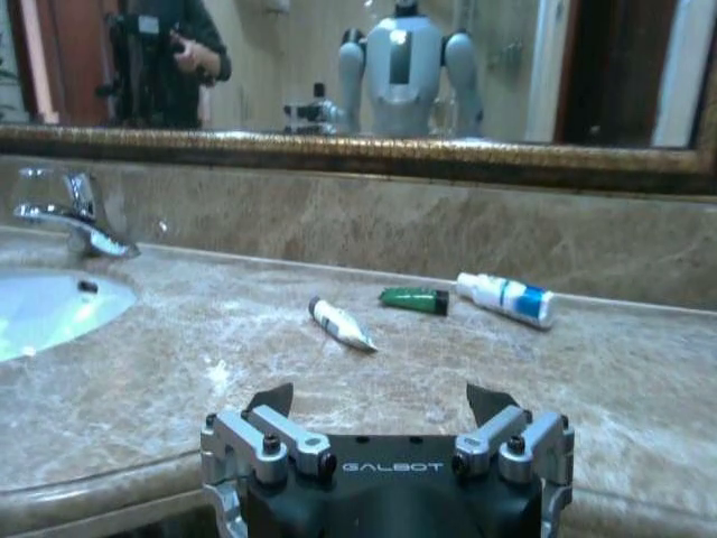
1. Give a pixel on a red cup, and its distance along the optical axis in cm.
This image doesn't seem to have a red cup in it.
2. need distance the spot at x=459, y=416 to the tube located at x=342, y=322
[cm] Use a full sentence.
The spot at x=459, y=416 and the tube located at x=342, y=322 are 17.1 centimetres apart.
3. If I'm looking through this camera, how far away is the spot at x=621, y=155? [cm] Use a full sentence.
The camera is separated from the spot at x=621, y=155 by 52.4 centimetres.
